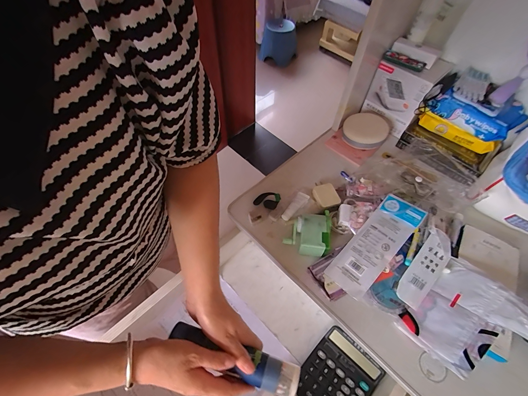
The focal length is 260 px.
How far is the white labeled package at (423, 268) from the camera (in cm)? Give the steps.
Endpoints: (446, 235), (404, 302)
Physical size ≈ 14.2 cm
Size in the image = √((446 - 404)² + (302 - 235)²) = 79 px
Distance = focal length · physical size / size in the image = 260 · 14.2 / 79 = 46.7 cm
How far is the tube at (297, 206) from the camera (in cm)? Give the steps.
Endpoints: (305, 193), (285, 221)
Physical size ≈ 7.2 cm
Size in the image = √((305 - 285)² + (221 - 193)²) = 34 px
Distance = focal length · physical size / size in the image = 260 · 7.2 / 34 = 55.1 cm
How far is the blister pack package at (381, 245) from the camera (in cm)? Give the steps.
Endpoints: (408, 202), (340, 288)
Physical size ≈ 19.7 cm
Size in the image = √((408 - 340)² + (288 - 202)²) = 110 px
Distance = focal length · physical size / size in the image = 260 · 19.7 / 110 = 46.6 cm
